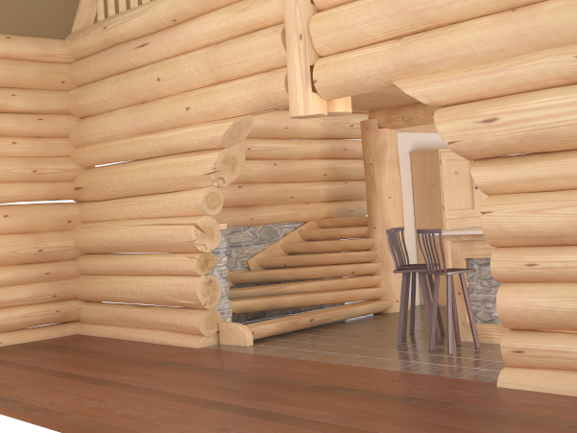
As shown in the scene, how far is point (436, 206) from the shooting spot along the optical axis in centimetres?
1297

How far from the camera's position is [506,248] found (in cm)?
724

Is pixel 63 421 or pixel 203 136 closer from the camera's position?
pixel 63 421

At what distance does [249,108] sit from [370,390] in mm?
3778

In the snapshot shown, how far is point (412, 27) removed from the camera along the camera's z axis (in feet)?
25.8

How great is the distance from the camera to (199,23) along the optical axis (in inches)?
409

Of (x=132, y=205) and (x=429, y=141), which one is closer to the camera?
(x=132, y=205)

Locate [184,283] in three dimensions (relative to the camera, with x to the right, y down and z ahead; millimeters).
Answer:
(-1291, 839, 10742)

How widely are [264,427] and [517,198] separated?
9.18 feet

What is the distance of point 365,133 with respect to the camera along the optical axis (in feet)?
41.9

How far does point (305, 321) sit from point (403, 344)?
1.91m

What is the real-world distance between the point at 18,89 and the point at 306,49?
5.39 meters

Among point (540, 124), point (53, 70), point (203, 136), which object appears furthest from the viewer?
point (53, 70)

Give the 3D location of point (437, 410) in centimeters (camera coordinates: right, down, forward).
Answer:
(114, 149, 651)

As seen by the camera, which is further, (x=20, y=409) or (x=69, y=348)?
(x=69, y=348)

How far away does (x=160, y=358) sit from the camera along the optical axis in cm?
1002

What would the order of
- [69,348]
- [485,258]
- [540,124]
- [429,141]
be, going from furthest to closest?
[429,141] > [69,348] > [485,258] > [540,124]

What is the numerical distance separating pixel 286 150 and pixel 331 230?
143 cm

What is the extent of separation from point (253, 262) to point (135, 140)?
8.57 feet

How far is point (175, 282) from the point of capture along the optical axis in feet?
35.8

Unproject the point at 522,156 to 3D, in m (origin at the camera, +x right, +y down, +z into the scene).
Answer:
(2.00, -0.52, 7.16)

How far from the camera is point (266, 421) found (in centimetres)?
659

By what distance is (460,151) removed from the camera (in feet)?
24.4
